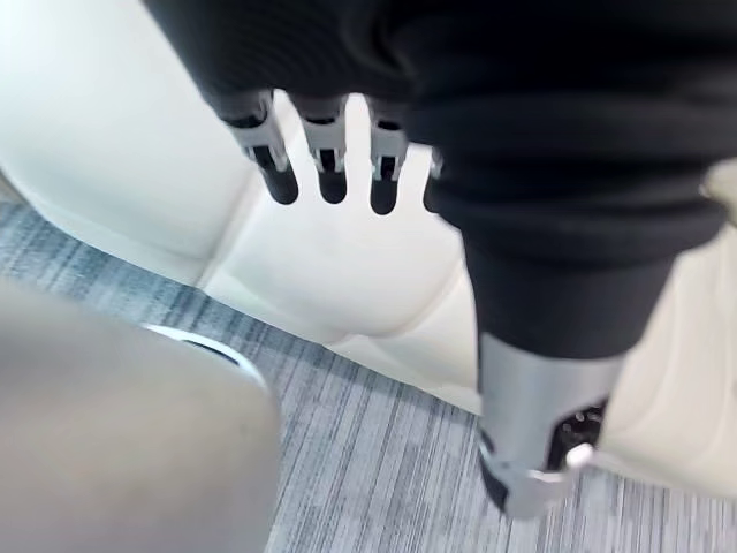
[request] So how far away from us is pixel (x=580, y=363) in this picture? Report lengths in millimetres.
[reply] 60 mm.
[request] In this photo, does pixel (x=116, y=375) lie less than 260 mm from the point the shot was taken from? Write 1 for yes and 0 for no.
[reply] 1
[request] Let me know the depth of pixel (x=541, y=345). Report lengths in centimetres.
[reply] 5.9 cm.
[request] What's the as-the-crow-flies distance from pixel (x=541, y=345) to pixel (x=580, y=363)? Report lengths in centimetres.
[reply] 0.8 cm.
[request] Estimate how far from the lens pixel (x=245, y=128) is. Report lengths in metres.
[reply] 0.114 m.
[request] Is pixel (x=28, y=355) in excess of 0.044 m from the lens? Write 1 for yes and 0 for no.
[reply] 1
